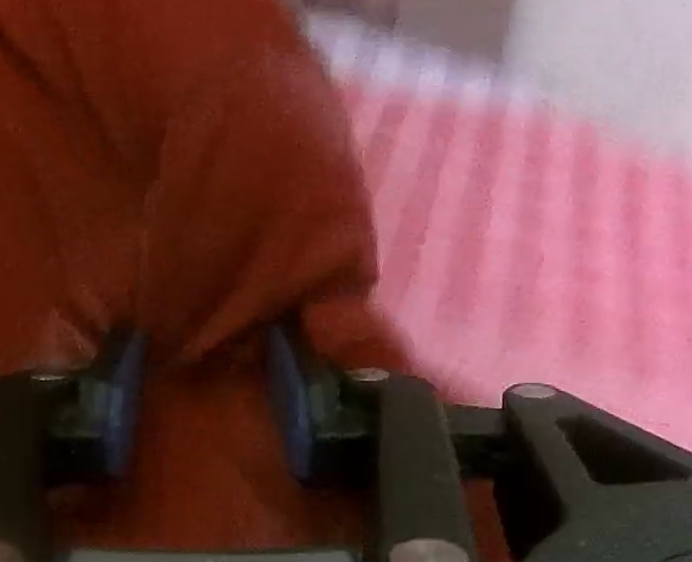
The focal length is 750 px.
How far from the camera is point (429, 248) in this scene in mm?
324

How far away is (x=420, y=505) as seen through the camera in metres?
0.071

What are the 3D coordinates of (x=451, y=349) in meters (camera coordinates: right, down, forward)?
(0.040, 0.026, 0.284)

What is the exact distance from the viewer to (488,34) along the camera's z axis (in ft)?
1.273

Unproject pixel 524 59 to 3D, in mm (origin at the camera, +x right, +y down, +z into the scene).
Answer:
(98, -114, 389)

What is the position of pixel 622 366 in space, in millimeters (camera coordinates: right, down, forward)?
(109, 36, 286)

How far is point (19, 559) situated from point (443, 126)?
35.2 cm

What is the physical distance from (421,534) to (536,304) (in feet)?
0.818

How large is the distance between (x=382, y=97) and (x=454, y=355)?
0.171 m

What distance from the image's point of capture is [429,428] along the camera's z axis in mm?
86

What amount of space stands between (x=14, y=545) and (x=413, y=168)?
31.7 cm

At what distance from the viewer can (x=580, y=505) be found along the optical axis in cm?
7.0

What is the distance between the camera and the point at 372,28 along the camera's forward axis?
0.412m

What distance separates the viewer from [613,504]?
70 millimetres

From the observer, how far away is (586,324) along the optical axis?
0.985ft

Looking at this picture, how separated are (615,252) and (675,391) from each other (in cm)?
7.6

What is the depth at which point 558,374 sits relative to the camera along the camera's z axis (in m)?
0.281
